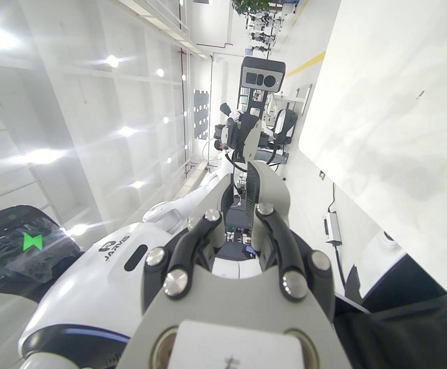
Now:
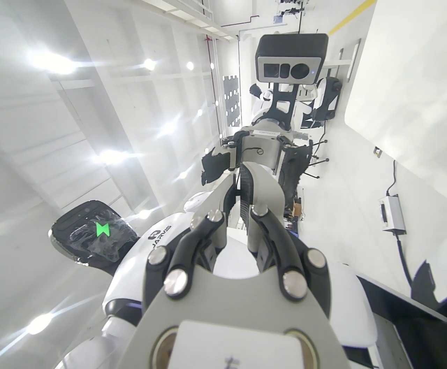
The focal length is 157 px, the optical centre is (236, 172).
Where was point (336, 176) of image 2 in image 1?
[291, 194]
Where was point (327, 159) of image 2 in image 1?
[284, 178]
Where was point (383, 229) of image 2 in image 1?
[326, 240]
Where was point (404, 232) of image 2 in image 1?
[340, 243]
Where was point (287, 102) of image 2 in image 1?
moved
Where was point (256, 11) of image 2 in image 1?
[230, 40]
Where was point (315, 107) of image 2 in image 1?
[276, 132]
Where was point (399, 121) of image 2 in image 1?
[336, 151]
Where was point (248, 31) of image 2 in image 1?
[222, 55]
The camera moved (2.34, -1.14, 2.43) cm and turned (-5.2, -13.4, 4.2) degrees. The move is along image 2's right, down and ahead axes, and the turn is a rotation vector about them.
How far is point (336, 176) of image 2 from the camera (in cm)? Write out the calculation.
Match in image 1: (291, 194)
Lens distortion: small
Without the rotation = (291, 194) rotated by (5.2, 13.4, -4.2) degrees = (337, 175)
Disparity in x = 337 - 336 = 1 px, too small to triangulate
Estimated depth ≈ 239.7 cm
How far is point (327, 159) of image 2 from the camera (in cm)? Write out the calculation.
Match in image 1: (284, 178)
Lens distortion: small
Without the rotation = (284, 178) rotated by (5.2, 13.4, -4.2) degrees = (328, 158)
Disparity in x = 328 - 327 = 1 px, too small to triangulate
Estimated depth ≈ 285.1 cm
